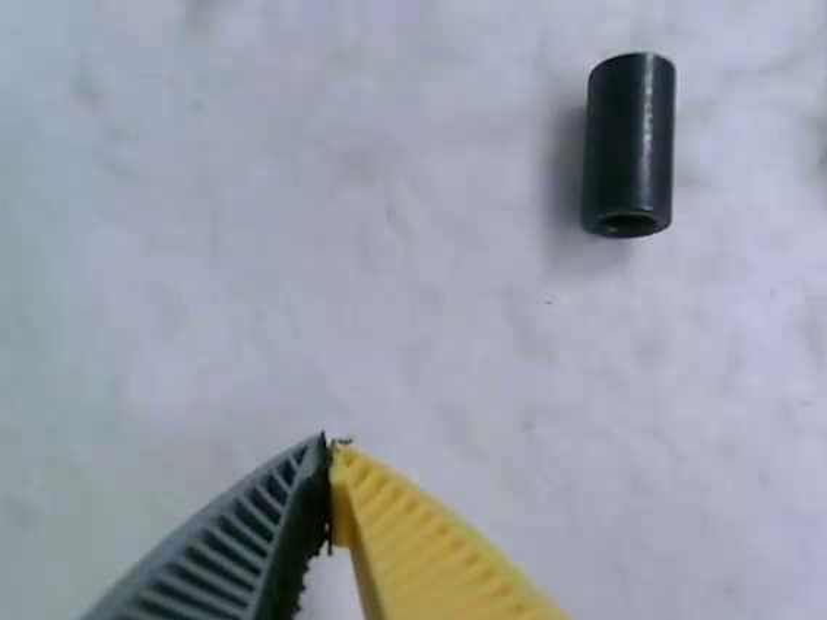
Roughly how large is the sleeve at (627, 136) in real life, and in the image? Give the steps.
Real size ~ 3.7 cm
Edges: (625, 238), (630, 53)
Apparent size = sqrt((630 - 625)**2 + (238 - 53)**2) = 185 px
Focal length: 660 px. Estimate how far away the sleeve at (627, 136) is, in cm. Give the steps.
Depth = focal length * real size / apparent size = 660 * 3.7 / 185 = 13.2 cm
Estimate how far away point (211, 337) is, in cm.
14.6
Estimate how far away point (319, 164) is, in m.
0.151
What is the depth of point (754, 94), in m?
0.147
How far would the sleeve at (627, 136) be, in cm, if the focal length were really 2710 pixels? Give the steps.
Depth = focal length * real size / apparent size = 2710 * 3.7 / 185 = 54.2 cm
